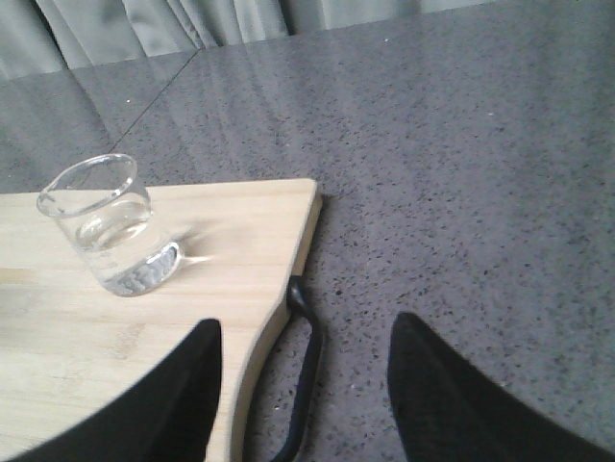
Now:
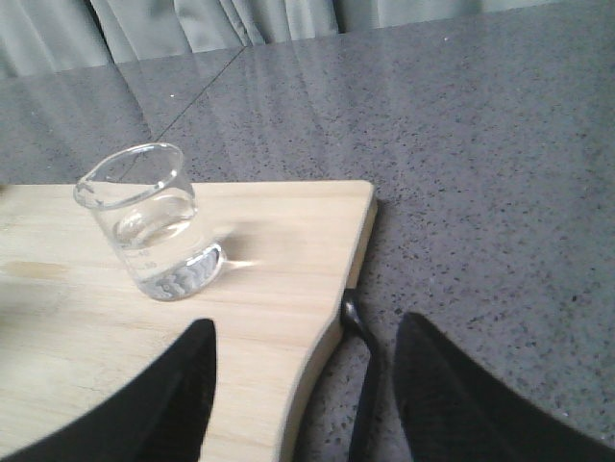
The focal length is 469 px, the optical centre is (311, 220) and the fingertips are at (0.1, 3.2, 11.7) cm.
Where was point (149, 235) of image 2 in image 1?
[109, 238]
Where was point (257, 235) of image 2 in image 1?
[211, 232]
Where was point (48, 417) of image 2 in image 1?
[25, 405]
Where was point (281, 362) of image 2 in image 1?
[233, 342]
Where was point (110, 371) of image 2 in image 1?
[79, 361]
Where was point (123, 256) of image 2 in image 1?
[86, 258]
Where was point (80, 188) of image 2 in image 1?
[42, 198]
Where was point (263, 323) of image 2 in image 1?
[218, 311]
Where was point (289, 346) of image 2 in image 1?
[241, 329]
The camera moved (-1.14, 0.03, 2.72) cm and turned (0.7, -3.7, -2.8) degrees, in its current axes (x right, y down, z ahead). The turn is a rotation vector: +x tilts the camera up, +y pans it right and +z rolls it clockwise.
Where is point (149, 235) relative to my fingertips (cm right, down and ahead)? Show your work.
Same point in image 1: (109, 238)
Lens distortion: small
Without the rotation = (109, 238) rotated by (-0.7, 3.7, 2.8) degrees = (143, 234)
Shift in x = 143 − 149 = -6 px, too small to triangulate
Depth by eye ≈ 20.2 cm
Right of the camera = (x − centre x) × depth / focal length = (149 − 311) × 20.2 / 469 = -7.0 cm
Down from the camera = (y − centre y) × depth / focal length = (235 − 220) × 20.2 / 469 = 0.6 cm
Offset = (right, down, depth) − fingertips = (-7.0, 0.6, 20.2) − (0.1, 3.2, 11.7) = (-7.1, -2.6, 8.5) cm
Is that point where the fingertips would close? no
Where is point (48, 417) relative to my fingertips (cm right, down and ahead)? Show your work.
Same point in image 1: (25, 405)
Lens distortion: small
Without the rotation = (25, 405) rotated by (-0.7, 3.7, 2.8) degrees = (55, 392)
Shift in y = 392 − 417 = -25 px
Pixels from centre = 392 − 220 = 172 px
Depth = (focal length × move down − pixels from centre × move ahead) / shift = (469 × 0.03 − 172 × 2.72) / (-25) = (14.07 − 467.84) / (-25) = -453.77 / (-25) = 18.2 cm
Right of the camera ≈ -10.1 cm
Down from the camera ≈ 7.5 cm
Offset = (right, down, depth) − fingertips = (-10.1, 7.5, 18.2) − (0.1, 3.2, 11.7) = (-10.2, 4.3, 6.5) cm
Is that point where the fingertips would close? no
